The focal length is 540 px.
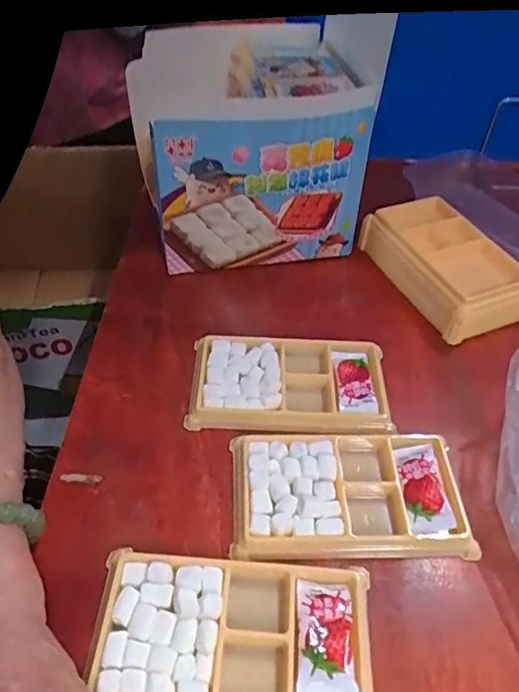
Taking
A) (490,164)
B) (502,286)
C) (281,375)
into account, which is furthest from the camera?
(490,164)

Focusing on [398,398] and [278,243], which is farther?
[278,243]

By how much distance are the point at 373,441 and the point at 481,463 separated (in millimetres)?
74

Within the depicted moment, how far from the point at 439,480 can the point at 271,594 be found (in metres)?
0.120

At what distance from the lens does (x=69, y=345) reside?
681 millimetres

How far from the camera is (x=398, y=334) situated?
0.420 m

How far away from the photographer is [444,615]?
0.922ft

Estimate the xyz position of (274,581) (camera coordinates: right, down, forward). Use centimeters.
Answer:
(0.8, 12.5, 28.4)

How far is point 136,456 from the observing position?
33.9 cm

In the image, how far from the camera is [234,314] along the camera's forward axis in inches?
17.38

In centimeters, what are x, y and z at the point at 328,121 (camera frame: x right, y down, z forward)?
(4.9, -15.8, 37.7)

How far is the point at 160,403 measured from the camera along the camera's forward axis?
0.372 m

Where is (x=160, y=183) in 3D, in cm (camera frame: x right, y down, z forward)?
(-7.4, -12.2, 40.2)

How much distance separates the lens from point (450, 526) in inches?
11.91

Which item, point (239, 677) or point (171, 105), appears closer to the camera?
point (239, 677)

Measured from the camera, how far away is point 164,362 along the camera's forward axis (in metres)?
0.397

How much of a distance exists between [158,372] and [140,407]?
3.3cm

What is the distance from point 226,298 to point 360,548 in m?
0.236

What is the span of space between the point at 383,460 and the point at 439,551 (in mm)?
61

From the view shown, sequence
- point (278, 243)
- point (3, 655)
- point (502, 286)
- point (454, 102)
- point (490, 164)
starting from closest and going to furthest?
1. point (3, 655)
2. point (502, 286)
3. point (278, 243)
4. point (454, 102)
5. point (490, 164)

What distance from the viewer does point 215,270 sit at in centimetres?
46.6

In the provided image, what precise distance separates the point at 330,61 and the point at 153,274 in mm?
231

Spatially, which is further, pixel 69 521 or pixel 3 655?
pixel 69 521
